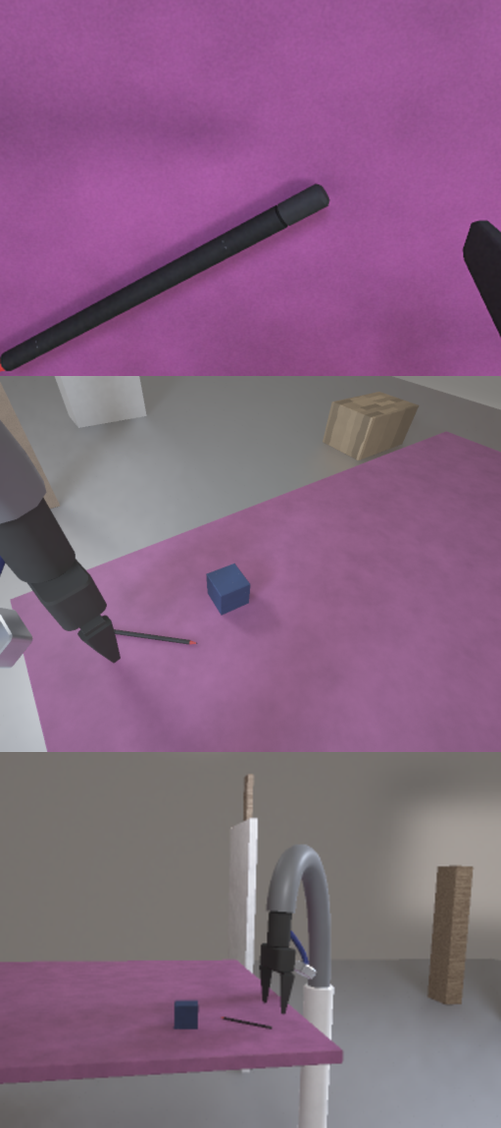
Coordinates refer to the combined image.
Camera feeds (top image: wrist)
Operator: Work out how far pixel x=241, y=146 is from the camera's viewpoint.
[A] 223 millimeters
[B] 593 millimeters
[C] 364 millimeters
[D] 137 millimeters
Robot: D
Operator: Seen from the camera, which is farther off, the pen @ x=169, y=276 or pixel x=296, y=336?
[A] the pen @ x=169, y=276
[B] pixel x=296, y=336
Robot: B
Operator: What depth does the camera see pixel x=155, y=181 at?
[A] 313 millimeters
[B] 143 millimeters
[C] 65 millimeters
[D] 30 millimeters
Robot: B
Operator: Need to know the nearer one: pixel x=262, y=19 or pixel x=276, y=221.
[A] pixel x=276, y=221
[B] pixel x=262, y=19
Robot: B
Operator: Q: distance between the pen @ x=169, y=276 and pixel x=241, y=146?
[A] 48 millimeters
[B] 92 millimeters
Robot: A
